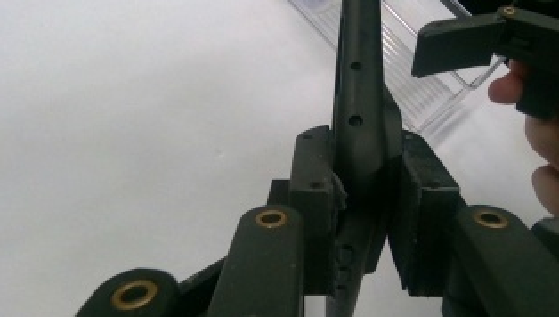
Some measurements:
Let me know how far beyond the point at (358, 171) the point at (278, 127) sits along the viewing direction.
about 8.7 inches
Can you tell if the point at (102, 89) is closer to the camera than the point at (504, 187)? (Y/N)
Y
camera to the point at (356, 191) distance pls
about 3.5 inches
Distance of the point at (488, 250) relative to the point at (102, 89)?
about 10.6 inches
